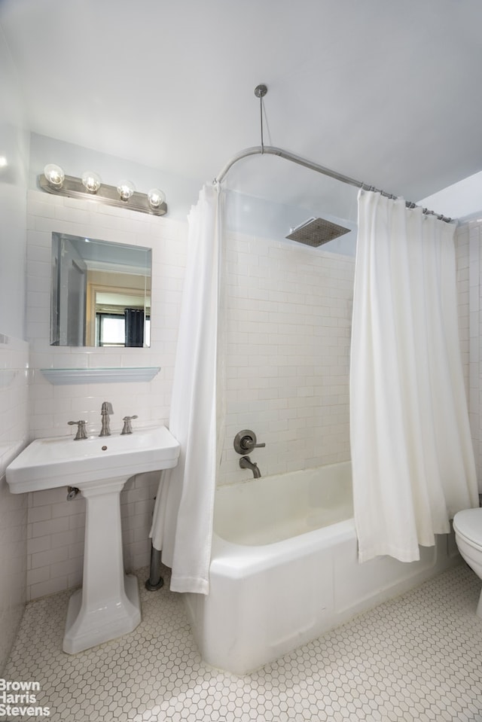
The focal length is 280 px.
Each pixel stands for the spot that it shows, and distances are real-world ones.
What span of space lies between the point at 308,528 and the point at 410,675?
892mm

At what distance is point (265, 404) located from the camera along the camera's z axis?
81.0 inches

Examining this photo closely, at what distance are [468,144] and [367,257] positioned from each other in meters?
1.05

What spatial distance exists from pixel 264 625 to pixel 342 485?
1258 millimetres

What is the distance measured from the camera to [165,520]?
141 cm

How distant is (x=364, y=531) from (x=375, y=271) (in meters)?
1.28

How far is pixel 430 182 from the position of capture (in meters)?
1.99

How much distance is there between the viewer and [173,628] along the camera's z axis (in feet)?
4.43

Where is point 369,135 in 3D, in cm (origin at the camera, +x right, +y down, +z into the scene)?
(73, -128, 156)

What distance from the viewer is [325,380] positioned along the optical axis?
2301 mm

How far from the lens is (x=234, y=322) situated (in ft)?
5.16

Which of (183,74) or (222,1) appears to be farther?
(183,74)

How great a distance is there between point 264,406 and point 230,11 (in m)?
1.93

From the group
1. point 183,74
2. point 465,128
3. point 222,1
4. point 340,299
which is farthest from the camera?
point 340,299

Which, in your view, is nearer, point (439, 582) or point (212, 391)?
point (212, 391)

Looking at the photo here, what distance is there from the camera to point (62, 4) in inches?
39.4

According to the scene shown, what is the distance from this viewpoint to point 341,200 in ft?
7.19

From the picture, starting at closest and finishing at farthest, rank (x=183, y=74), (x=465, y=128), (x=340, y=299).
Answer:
(x=183, y=74) → (x=465, y=128) → (x=340, y=299)

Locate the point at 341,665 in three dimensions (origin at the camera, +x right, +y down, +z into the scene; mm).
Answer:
(431, 1308, 1188)

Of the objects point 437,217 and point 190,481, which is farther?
point 437,217

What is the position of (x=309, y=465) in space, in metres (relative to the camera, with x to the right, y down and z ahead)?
(0.55, 0.84, 2.22)

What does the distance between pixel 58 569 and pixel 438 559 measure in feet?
7.32

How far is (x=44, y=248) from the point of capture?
150 centimetres
